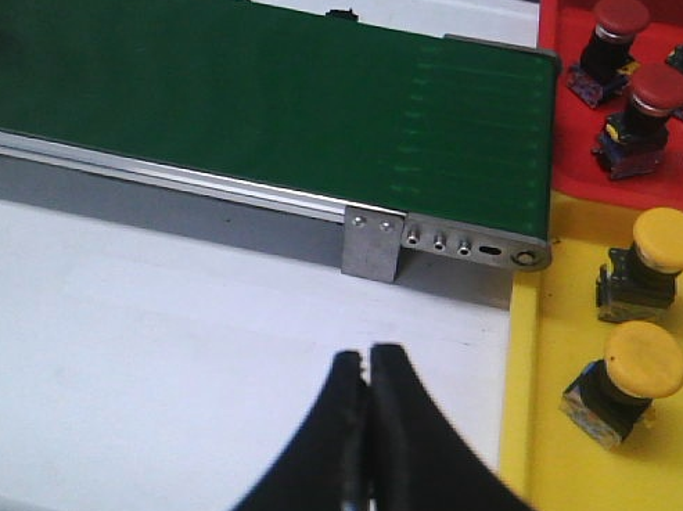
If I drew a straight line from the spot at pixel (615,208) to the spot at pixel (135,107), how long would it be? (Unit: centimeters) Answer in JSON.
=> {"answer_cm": 30.1}
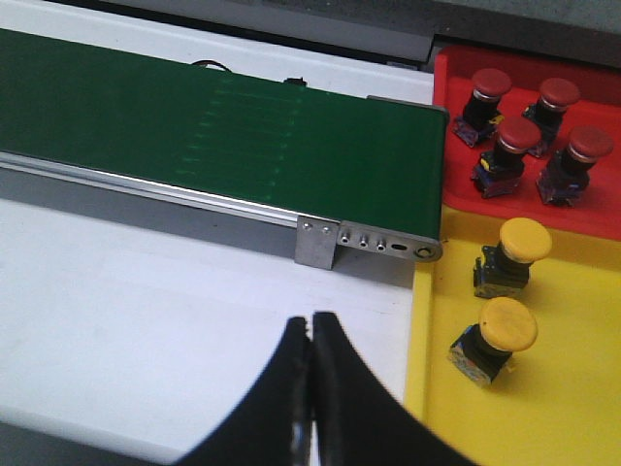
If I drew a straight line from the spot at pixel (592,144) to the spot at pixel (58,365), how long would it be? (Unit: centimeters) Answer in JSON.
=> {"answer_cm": 47.3}
